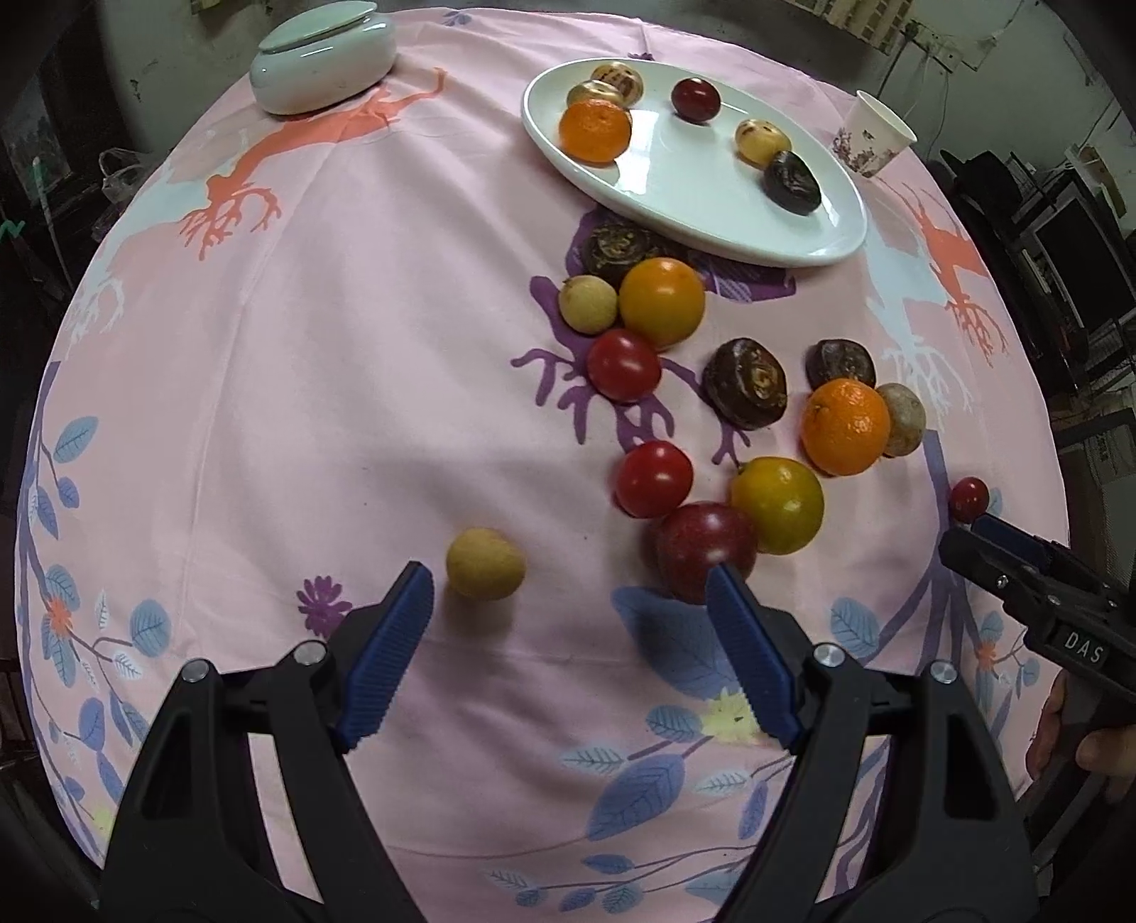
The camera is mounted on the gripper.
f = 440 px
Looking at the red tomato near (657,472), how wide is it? 3.0 cm
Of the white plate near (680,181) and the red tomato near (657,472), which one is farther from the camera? The white plate
